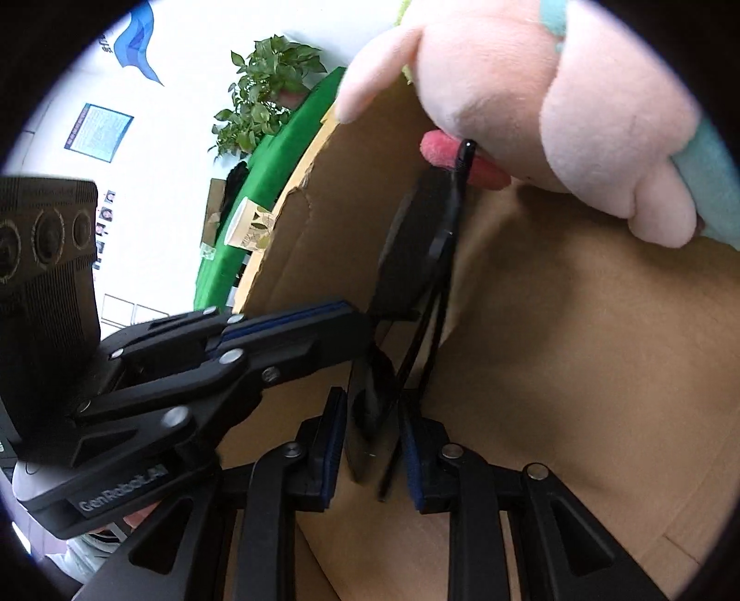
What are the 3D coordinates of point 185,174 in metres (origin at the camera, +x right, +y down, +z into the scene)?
(-1.423, -1.113, 1.613)

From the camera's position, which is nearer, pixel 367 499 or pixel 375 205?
pixel 375 205

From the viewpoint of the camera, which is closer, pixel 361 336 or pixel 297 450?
pixel 297 450

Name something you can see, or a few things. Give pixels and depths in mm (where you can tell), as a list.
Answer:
- sunglasses [407, 250]
- plush pig [532, 93]
- box [601, 347]: 81 mm

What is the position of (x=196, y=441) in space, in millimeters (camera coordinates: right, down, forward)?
(-47, 32, 61)

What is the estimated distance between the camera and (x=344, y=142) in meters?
0.100

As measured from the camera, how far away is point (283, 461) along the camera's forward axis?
0.234ft

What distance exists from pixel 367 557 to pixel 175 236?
7.978 ft

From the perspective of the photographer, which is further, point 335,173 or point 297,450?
point 335,173

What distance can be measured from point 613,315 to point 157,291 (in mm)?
2655

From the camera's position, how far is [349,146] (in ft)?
0.332

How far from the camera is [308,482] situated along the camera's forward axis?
68 mm

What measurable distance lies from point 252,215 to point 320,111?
73.3 centimetres

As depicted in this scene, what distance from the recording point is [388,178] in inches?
4.51

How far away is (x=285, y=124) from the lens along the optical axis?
2.961ft

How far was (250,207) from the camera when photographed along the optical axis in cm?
31.7

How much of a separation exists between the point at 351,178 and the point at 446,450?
10.6 cm

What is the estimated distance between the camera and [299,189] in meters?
0.100
